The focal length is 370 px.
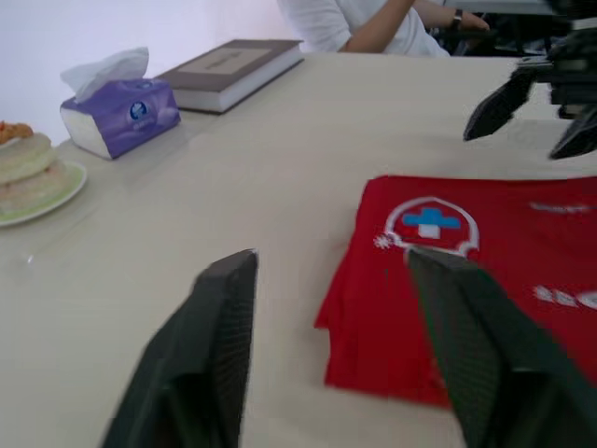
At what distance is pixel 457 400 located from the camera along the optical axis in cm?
7.6

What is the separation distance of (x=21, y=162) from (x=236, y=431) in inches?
15.94

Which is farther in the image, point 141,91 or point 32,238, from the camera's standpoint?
point 141,91

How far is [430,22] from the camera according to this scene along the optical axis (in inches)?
45.68

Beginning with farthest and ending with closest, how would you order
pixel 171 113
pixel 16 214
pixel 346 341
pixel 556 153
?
pixel 171 113 > pixel 16 214 > pixel 556 153 > pixel 346 341

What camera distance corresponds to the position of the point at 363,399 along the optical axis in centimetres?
19.3

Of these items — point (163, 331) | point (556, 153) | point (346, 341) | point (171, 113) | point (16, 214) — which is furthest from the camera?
point (171, 113)

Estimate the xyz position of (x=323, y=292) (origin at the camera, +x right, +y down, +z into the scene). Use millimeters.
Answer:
(14, 46, 256)

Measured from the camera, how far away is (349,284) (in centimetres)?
20.7

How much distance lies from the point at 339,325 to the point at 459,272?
0.128 meters

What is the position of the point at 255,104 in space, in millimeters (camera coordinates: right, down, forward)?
(-71, -183, 540)

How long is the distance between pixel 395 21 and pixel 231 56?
16.86 inches

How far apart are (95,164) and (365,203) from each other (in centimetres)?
35.5

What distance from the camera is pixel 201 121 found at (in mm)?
513

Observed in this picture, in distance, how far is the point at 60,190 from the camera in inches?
15.02

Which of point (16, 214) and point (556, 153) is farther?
point (16, 214)

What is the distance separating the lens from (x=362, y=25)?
886mm

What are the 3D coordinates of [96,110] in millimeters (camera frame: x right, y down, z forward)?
(-251, -141, 434)

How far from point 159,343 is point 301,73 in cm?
62.9

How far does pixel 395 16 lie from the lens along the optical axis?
0.821 m

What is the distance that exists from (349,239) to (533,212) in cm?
12.8

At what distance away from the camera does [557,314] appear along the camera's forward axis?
0.175 meters
